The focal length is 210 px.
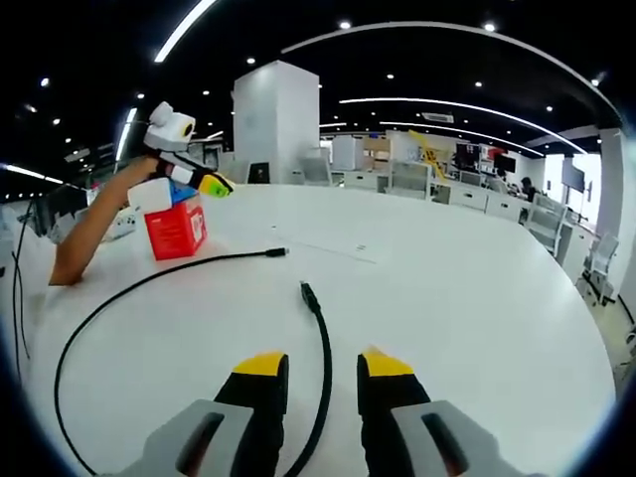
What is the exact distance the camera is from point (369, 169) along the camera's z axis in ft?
7.989

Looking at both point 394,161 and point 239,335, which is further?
point 394,161

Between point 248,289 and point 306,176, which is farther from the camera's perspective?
point 306,176

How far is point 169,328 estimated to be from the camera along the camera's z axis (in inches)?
6.63

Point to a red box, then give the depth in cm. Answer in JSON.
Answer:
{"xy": [176, 230], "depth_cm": 29.4}

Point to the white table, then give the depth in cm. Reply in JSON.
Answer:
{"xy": [477, 298], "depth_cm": 20.6}

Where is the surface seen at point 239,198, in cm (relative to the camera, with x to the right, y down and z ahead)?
(-32.7, -21.6, 80.0)

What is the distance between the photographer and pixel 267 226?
454 mm

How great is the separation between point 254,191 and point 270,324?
89.4 cm

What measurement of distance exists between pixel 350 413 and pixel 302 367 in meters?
0.054

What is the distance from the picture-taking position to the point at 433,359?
141mm

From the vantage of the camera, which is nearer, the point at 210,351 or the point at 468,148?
the point at 210,351

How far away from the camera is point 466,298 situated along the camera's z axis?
0.683 feet

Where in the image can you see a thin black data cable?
(109, 298)

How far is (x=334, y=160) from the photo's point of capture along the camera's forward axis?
2235 mm

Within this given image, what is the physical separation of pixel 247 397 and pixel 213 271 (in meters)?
0.249

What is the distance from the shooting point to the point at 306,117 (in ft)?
9.019

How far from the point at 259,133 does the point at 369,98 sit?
3.040 meters

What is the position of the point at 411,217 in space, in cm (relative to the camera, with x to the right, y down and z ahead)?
(24.6, -9.0, 51.9)

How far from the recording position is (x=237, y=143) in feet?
9.665
